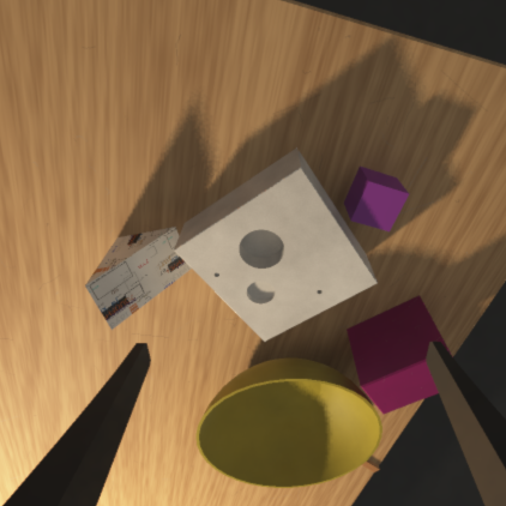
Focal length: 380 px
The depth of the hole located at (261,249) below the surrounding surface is 1.6 cm.
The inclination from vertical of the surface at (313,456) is 28 degrees.
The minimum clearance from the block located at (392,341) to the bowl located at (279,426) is 0.5 cm.
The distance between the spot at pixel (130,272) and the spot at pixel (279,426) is 28.1 cm.
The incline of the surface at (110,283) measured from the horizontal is 53 degrees.
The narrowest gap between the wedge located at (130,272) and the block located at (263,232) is 0.9 cm.
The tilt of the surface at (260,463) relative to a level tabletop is 65 degrees.
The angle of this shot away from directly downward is 32 degrees.
